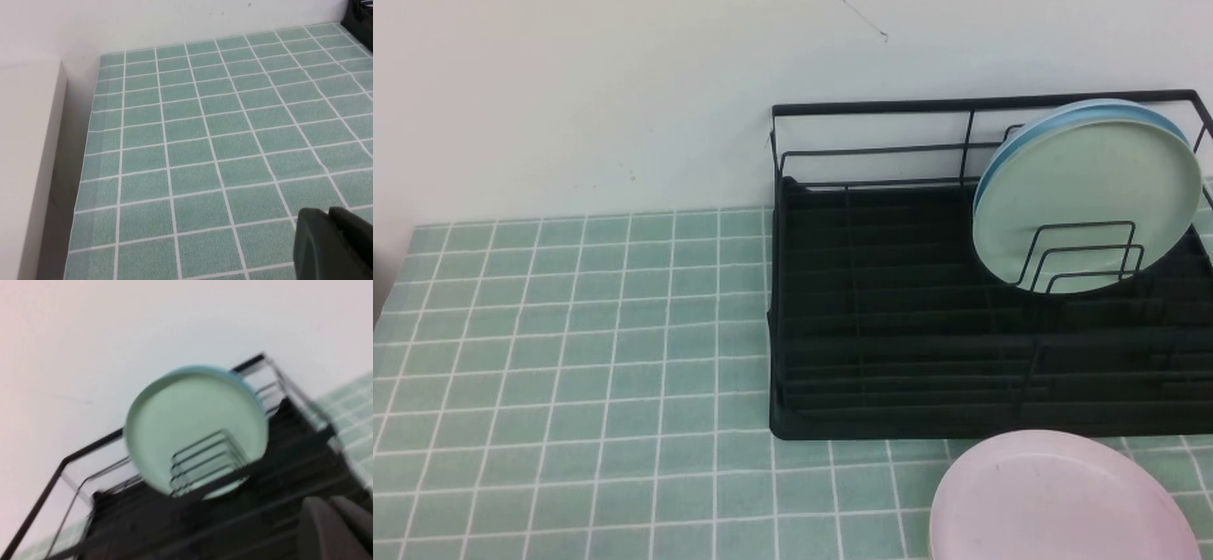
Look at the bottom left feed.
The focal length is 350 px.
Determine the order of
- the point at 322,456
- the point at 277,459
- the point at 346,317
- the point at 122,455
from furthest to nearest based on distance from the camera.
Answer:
the point at 122,455 → the point at 346,317 → the point at 322,456 → the point at 277,459

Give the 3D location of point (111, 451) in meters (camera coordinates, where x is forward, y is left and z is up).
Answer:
(0.649, 0.129, -0.050)

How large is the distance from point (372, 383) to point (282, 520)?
267mm

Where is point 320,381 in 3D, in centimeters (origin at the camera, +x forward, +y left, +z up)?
(56.0, -21.8, 6.8)

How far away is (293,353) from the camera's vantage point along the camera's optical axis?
0.540m

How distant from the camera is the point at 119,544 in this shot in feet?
1.669

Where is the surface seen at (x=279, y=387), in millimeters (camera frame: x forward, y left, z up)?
(564, -156, 59)

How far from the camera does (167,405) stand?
486 millimetres

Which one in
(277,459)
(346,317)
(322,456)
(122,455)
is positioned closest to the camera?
(277,459)

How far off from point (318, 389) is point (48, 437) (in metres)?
0.458

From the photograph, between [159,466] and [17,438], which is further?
[17,438]

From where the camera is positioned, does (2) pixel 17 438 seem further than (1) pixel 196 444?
Yes

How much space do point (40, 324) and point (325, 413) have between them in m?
0.440

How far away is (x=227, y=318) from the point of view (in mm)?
518

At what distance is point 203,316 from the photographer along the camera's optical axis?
20.34 inches

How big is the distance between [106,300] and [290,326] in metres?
0.271

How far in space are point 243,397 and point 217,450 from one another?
83 millimetres

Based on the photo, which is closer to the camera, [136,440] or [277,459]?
[277,459]

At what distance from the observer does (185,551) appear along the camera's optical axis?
427 mm

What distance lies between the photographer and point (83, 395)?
57.6 centimetres

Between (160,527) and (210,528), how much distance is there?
8.6 cm

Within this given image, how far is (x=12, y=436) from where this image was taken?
0.612 m

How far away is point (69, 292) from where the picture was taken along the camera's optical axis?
51.0 centimetres
